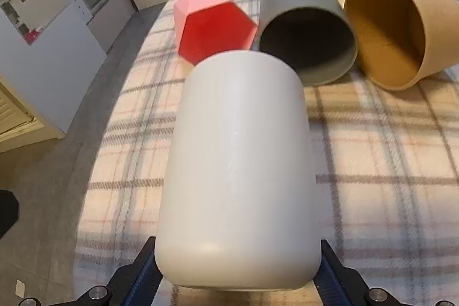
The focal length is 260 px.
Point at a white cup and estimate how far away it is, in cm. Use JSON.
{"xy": [237, 225], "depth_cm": 8.2}
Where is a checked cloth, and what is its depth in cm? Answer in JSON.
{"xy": [430, 202], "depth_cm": 12.7}
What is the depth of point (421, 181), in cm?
13.4
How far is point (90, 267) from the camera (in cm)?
15.3
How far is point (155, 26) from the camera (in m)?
0.29
